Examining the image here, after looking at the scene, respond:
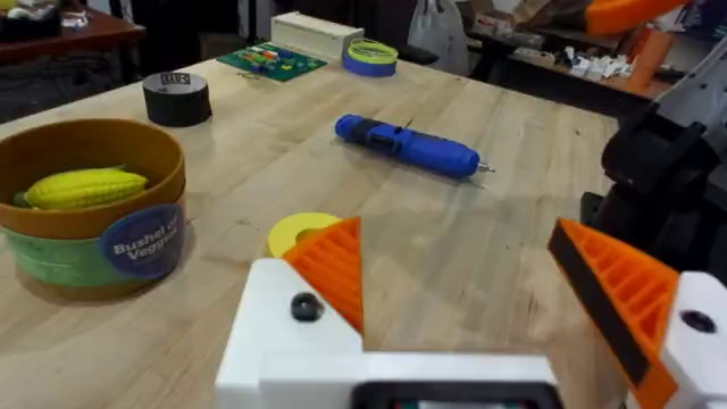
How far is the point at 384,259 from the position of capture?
16.34 inches

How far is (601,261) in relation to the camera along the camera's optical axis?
0.18 metres

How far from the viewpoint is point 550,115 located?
81.8cm

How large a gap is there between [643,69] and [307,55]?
4.398 feet

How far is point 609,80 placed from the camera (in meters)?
1.55

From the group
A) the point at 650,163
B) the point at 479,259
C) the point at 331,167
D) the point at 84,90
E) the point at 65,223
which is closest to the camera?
the point at 65,223

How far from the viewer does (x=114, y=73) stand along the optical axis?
9.657ft

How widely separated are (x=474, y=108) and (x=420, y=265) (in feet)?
1.56

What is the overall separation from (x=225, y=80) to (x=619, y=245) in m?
0.71

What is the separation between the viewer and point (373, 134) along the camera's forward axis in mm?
574

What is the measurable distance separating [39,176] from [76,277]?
11.0 centimetres

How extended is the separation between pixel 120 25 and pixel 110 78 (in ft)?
6.36

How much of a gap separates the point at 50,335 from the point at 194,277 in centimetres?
10.6

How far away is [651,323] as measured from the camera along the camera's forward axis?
148mm

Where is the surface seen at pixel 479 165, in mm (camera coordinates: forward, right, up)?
(596, 173, 63)

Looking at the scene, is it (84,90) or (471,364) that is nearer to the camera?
(471,364)

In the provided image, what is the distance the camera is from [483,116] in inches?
30.08

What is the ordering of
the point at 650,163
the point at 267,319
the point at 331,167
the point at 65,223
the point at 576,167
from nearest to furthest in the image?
the point at 267,319, the point at 65,223, the point at 650,163, the point at 331,167, the point at 576,167

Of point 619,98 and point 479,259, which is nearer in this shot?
point 479,259

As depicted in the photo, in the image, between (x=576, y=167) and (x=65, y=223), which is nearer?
(x=65, y=223)

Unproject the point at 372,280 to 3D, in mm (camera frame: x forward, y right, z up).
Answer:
(389, 11, -67)

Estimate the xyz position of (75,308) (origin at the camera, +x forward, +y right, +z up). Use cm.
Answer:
(32.1, -22.1, -7.7)

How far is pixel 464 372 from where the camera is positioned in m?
0.10
